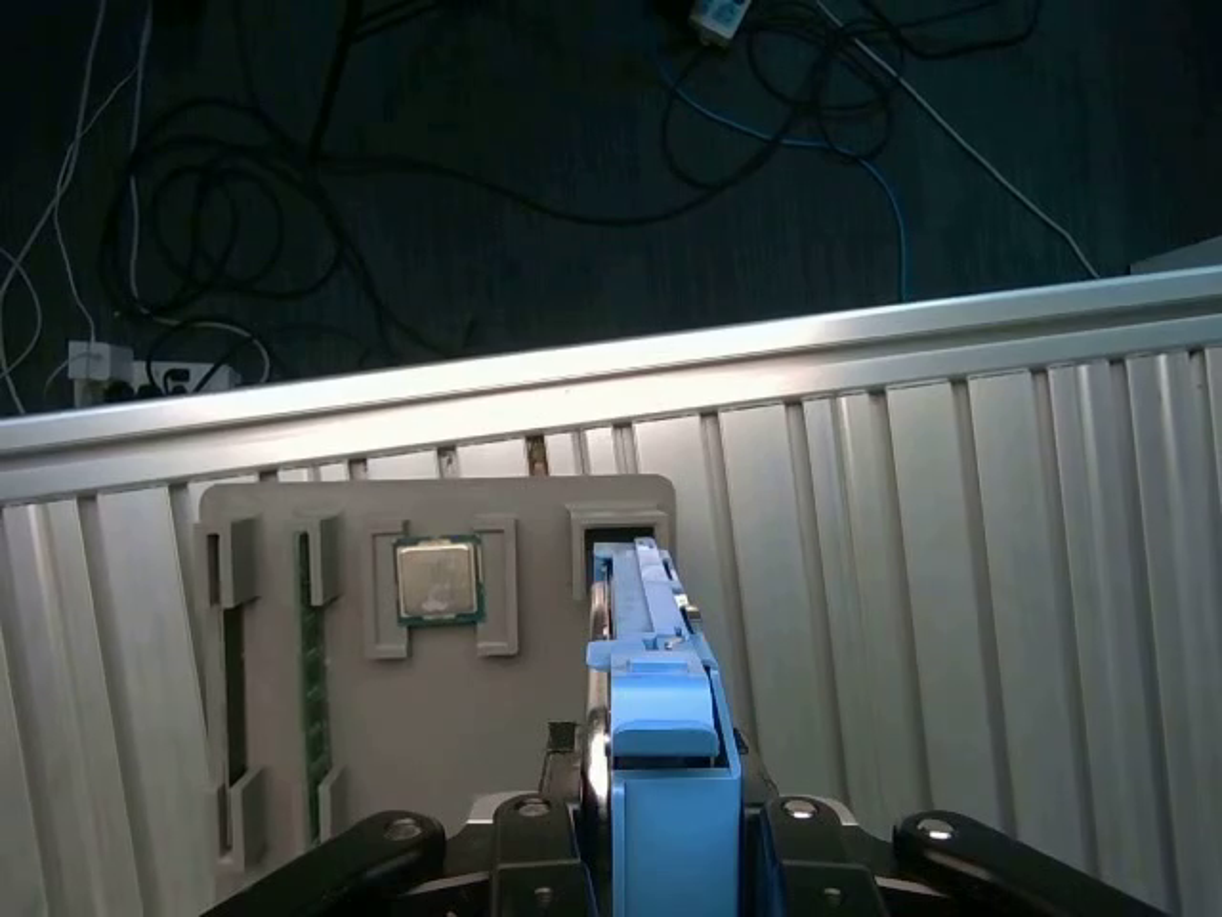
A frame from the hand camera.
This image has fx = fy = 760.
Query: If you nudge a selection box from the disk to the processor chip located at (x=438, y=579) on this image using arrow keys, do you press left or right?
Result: left
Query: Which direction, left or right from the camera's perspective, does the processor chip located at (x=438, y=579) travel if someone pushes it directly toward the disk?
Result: right
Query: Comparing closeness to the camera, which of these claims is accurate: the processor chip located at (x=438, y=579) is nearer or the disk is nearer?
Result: the disk is nearer
